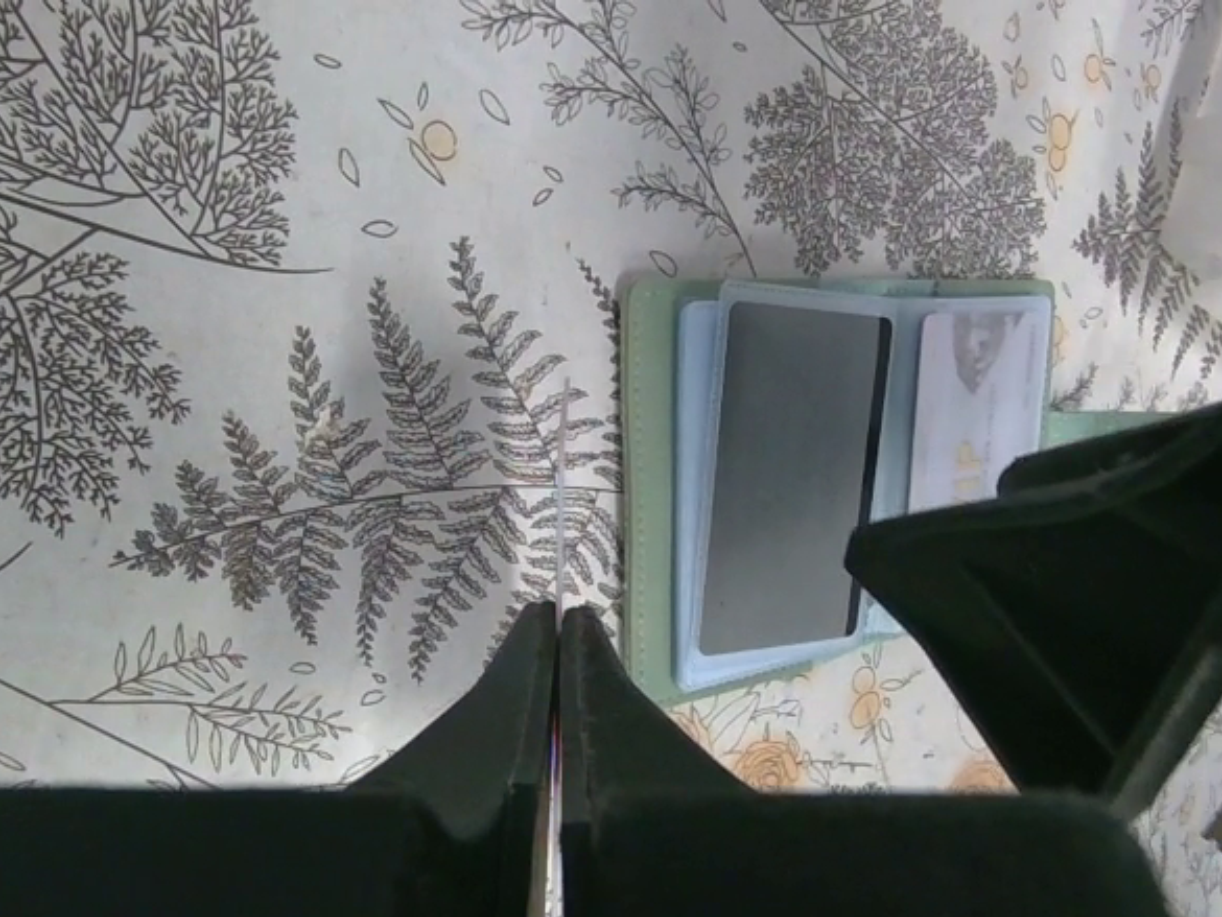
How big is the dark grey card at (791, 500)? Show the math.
True span ≈ 8.4 cm
Edge pixels: (777, 645), (810, 310)
Apparent span = √((810 − 777)² + (645 − 310)²) = 337 px
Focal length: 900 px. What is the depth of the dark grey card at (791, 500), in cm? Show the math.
Depth = focal length × true span / apparent span = 900 × 8.4 / 337 = 22.4 cm
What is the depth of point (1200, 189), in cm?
29.5
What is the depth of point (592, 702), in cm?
10.0
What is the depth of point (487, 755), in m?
0.085
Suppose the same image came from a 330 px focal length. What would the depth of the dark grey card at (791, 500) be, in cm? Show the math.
Depth = focal length × true span / apparent span = 330 × 8.4 / 337 = 8.2 cm
